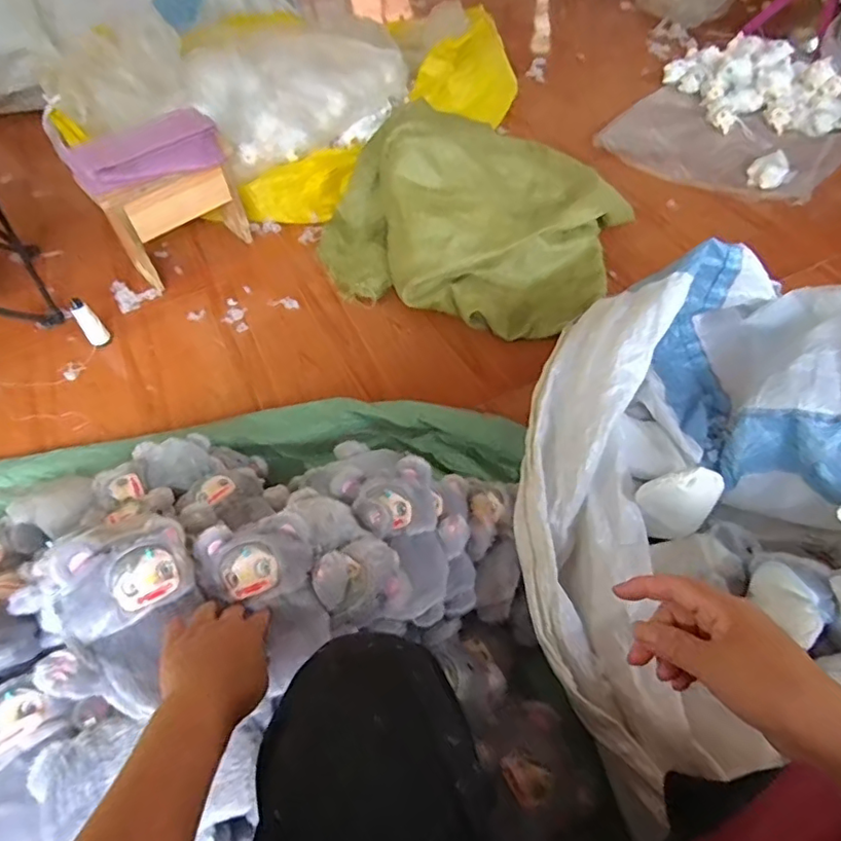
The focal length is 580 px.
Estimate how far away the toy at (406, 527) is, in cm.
71.6
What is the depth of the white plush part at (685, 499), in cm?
77.8
